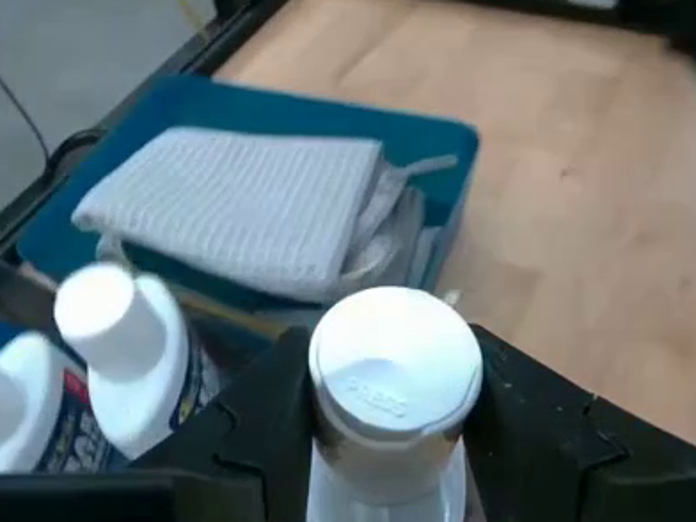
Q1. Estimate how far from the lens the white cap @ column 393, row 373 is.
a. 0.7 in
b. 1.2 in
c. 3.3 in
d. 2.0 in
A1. c. 3.3 in

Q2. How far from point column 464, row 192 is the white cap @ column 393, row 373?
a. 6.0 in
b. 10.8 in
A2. b. 10.8 in

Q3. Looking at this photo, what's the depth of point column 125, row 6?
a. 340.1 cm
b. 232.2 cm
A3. b. 232.2 cm

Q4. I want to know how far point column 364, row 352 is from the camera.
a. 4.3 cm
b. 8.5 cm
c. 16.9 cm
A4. b. 8.5 cm

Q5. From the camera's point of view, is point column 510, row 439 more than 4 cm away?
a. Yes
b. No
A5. a. Yes

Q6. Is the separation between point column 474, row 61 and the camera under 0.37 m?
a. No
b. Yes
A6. a. No

